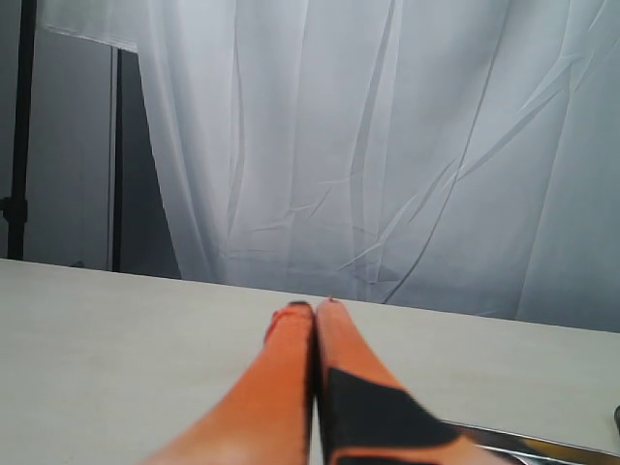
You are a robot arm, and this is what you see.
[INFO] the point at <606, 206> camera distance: 771 millimetres
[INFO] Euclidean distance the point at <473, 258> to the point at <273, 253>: 333 millimetres
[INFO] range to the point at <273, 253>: 793 millimetres
